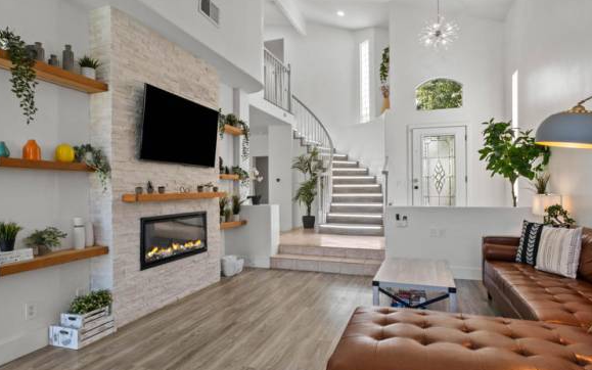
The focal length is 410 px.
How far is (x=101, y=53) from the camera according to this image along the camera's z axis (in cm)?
369

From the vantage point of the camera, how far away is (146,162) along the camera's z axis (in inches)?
163

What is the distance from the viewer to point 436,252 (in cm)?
585

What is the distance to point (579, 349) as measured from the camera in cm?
202

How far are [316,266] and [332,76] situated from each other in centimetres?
623

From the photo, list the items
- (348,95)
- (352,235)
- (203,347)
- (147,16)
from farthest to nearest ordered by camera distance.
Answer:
(348,95)
(352,235)
(147,16)
(203,347)

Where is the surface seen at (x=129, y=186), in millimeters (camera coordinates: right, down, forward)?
(-1598, 14, 3895)

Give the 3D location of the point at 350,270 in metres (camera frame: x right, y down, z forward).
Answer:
(0.77, 1.22, 5.95)

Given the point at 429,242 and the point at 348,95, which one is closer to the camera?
the point at 429,242

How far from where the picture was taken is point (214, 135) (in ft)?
17.4

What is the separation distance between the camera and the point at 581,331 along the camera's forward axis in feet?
7.57

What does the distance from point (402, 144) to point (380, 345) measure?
269 inches

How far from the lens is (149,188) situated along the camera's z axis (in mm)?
4120

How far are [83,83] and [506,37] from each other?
7310 mm

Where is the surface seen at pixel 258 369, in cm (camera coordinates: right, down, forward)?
(-27, 128, 287)

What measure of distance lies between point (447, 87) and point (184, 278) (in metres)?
6.30

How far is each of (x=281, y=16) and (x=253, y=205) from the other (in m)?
5.67

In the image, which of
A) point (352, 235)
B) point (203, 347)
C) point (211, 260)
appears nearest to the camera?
point (203, 347)

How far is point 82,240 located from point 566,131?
352cm

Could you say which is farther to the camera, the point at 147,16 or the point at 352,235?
the point at 352,235

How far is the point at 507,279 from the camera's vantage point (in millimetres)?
3616

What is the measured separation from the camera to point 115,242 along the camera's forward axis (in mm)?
3691

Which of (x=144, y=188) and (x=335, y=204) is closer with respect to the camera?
(x=144, y=188)
